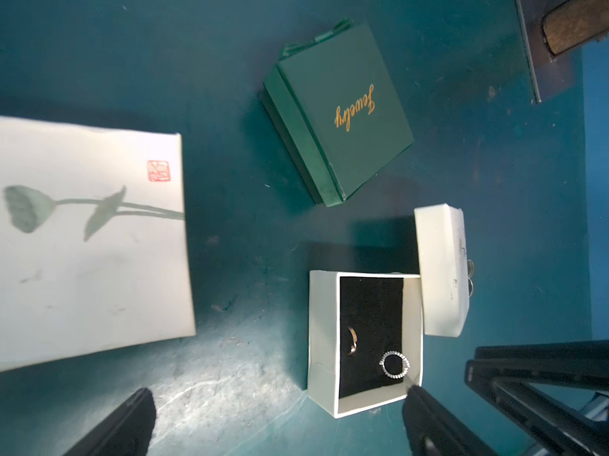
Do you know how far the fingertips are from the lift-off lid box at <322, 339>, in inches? 3.2
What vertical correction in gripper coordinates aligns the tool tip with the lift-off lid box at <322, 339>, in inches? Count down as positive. 1.7
